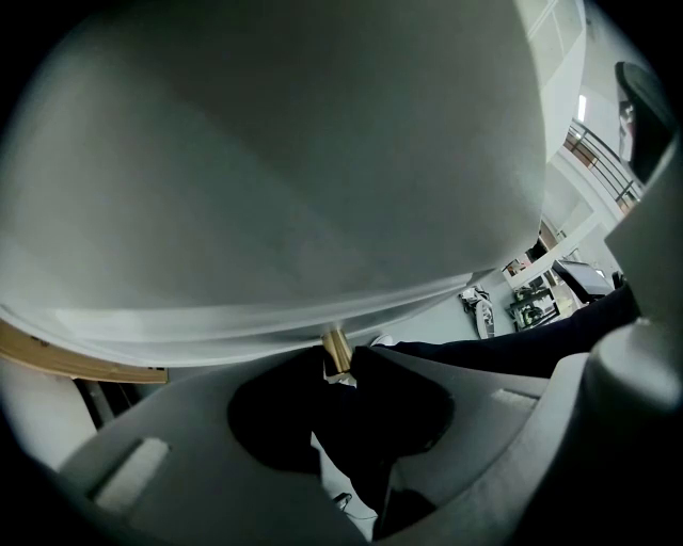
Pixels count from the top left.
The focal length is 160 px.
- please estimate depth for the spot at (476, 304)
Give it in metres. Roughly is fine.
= 1.2
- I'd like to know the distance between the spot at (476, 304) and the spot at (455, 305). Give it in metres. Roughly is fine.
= 0.3
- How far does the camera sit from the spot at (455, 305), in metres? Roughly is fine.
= 1.2
